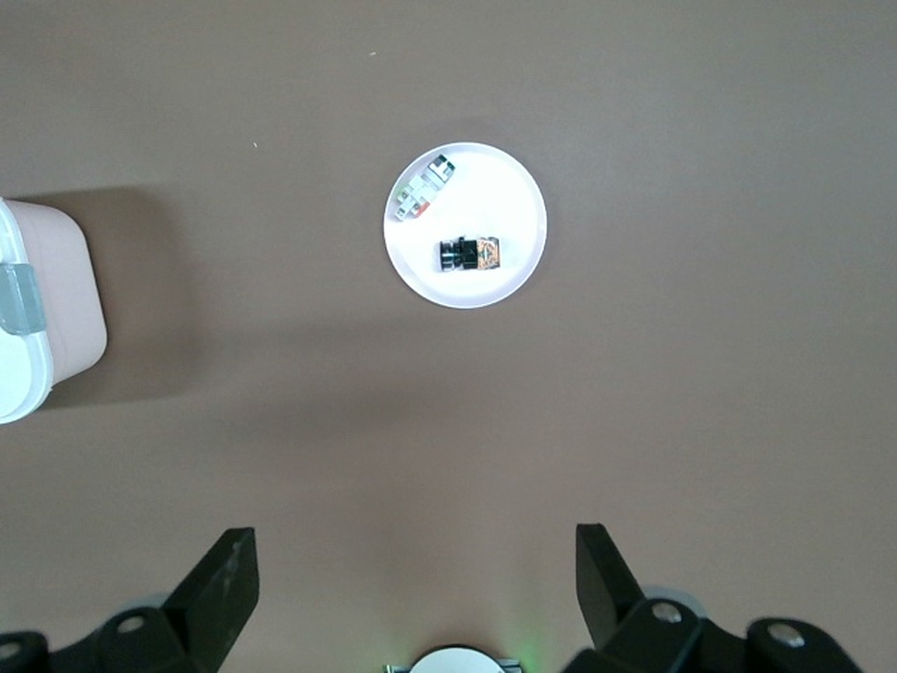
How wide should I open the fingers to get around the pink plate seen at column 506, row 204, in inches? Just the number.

7.3

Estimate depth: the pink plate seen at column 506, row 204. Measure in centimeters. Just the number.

62.1

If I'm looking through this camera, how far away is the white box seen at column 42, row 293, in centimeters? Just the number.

53.2

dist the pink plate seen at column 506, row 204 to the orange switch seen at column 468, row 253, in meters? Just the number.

0.070

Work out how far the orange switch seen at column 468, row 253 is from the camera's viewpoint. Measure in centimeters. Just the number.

63.0

